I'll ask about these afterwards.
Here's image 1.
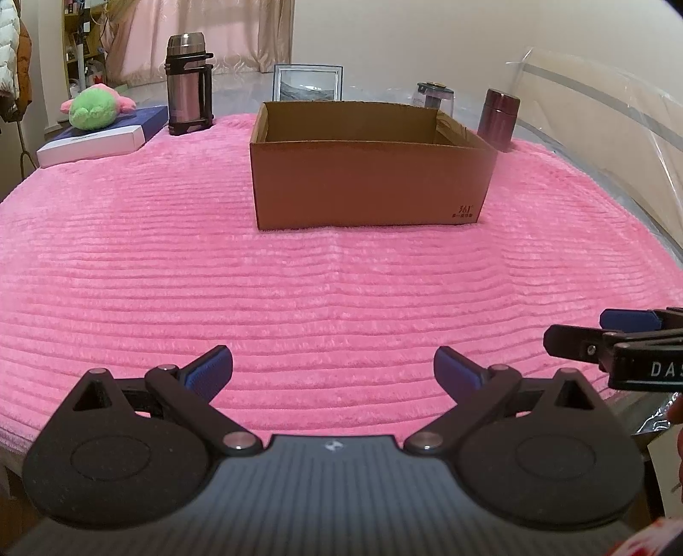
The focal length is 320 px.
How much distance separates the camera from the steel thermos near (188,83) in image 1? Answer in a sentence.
It's about 66.0 cm away.

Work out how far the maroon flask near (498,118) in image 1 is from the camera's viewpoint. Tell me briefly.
Around 77.8 cm.

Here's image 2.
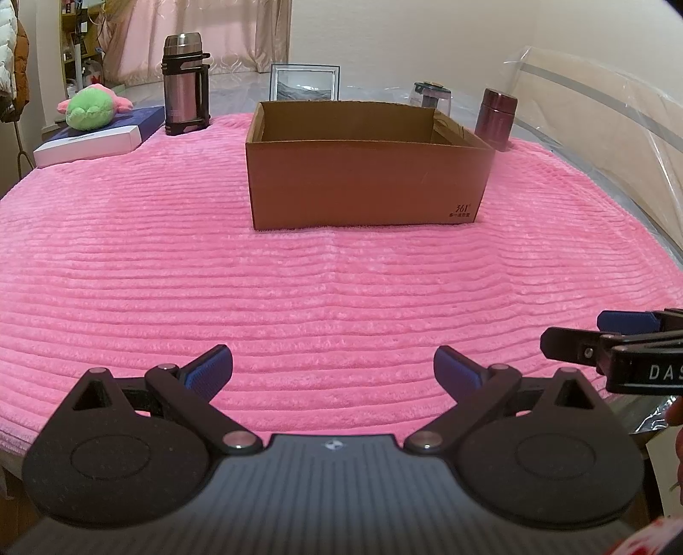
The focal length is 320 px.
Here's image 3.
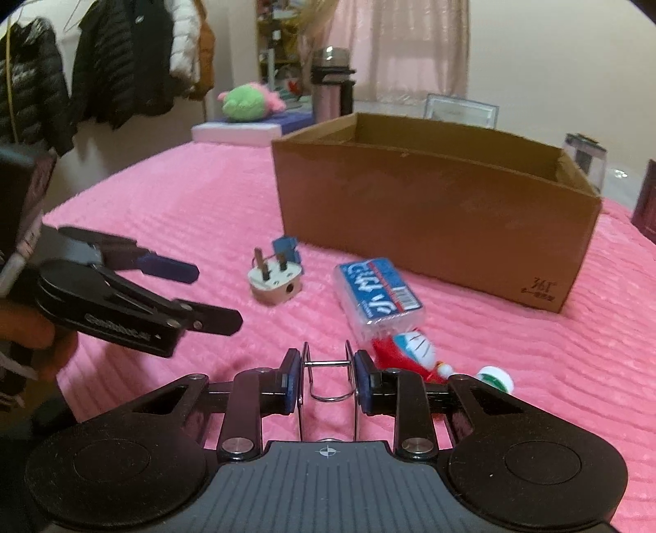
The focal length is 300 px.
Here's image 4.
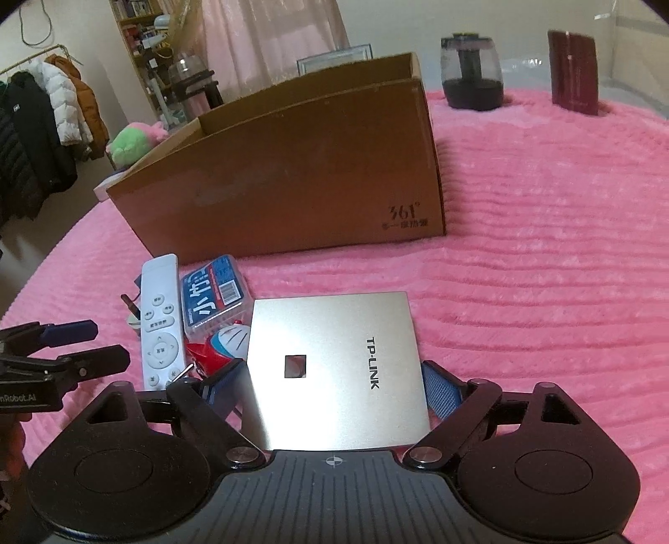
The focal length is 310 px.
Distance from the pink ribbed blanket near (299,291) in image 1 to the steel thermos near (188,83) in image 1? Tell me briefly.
Roughly 68.8 cm.

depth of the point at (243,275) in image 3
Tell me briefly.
31.8 cm.

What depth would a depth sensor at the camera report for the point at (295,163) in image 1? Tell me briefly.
36.3 cm or so.

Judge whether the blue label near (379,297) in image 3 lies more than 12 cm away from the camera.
yes

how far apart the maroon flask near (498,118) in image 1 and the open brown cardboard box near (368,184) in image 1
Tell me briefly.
Best guess: 68.1 cm.

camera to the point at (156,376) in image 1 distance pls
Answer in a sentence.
The point at (156,376) in image 1 sits about 8.3 cm away.

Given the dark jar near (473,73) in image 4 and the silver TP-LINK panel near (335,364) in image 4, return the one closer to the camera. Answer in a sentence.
That would be the silver TP-LINK panel.

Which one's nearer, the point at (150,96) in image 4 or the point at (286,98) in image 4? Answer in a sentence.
The point at (286,98) in image 4 is nearer the lens.

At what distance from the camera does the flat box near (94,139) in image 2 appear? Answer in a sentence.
That's 58.7 cm.

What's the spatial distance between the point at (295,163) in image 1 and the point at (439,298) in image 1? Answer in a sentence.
I'd say 23.0 cm.

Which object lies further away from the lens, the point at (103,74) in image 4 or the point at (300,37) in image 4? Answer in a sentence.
The point at (300,37) in image 4 is the more distant one.

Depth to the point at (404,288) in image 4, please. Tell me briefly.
Around 21.6 cm.

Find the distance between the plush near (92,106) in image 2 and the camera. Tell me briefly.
Approximately 57.4 cm.

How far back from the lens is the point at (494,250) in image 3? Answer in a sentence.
The depth is 24.9 cm.

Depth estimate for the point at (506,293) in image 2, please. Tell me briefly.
Roughly 35.5 cm.

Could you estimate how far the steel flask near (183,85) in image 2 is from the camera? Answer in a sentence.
It's roughly 66.0 cm from the lens.

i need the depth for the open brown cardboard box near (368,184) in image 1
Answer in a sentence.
It's 39.5 cm away.

